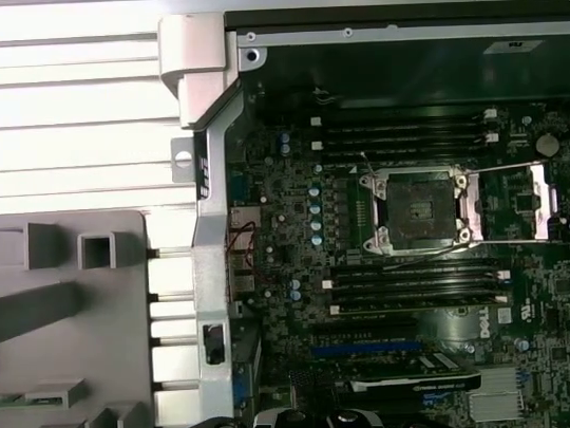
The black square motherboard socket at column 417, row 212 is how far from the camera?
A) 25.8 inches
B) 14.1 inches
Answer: B
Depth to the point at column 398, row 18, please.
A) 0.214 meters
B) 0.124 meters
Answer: A
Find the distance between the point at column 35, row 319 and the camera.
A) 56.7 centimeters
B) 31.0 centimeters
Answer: B
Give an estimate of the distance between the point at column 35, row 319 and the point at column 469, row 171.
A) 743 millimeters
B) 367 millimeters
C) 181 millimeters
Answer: B
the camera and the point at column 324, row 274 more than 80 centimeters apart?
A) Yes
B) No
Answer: B
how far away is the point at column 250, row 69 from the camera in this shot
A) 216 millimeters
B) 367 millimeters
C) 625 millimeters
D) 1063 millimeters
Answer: A
